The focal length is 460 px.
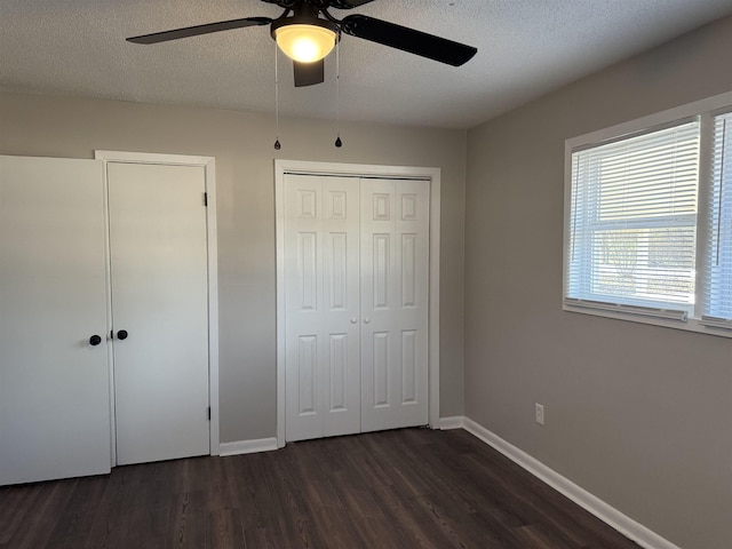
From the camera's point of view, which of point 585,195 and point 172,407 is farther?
point 172,407

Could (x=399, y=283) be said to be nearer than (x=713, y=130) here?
No

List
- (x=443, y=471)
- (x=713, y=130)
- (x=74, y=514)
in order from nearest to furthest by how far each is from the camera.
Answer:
(x=713, y=130)
(x=74, y=514)
(x=443, y=471)

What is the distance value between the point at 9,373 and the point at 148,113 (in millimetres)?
1841

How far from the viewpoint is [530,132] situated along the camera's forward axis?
3.05 meters

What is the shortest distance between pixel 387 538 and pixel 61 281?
2.44m

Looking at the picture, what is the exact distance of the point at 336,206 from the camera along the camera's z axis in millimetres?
3545

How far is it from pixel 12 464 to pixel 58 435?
29cm

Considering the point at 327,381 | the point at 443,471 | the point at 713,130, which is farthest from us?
the point at 327,381

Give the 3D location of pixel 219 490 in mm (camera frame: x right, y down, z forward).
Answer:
(-891, 1306, 2809)

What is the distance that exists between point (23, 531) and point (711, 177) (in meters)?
3.69

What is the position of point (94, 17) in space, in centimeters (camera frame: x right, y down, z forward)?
(-113, -107, 193)

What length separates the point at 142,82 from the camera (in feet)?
8.84

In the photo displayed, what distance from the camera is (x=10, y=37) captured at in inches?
82.8

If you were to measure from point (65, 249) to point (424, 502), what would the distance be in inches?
105

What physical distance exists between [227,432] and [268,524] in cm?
98

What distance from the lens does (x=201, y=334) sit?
3225 mm

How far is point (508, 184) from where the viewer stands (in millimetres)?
3270

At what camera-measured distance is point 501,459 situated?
10.6ft

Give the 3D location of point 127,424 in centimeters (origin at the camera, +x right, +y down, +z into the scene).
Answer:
(-160, 101, 311)

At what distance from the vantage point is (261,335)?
3361 millimetres

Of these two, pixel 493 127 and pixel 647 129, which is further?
pixel 493 127

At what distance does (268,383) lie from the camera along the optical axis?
3389 mm
